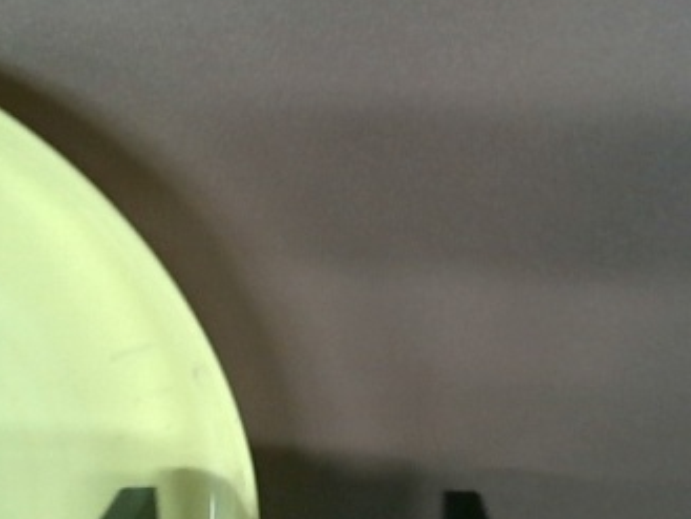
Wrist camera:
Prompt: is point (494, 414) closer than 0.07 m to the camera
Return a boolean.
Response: false

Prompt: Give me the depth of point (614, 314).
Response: The depth is 0.153 m.

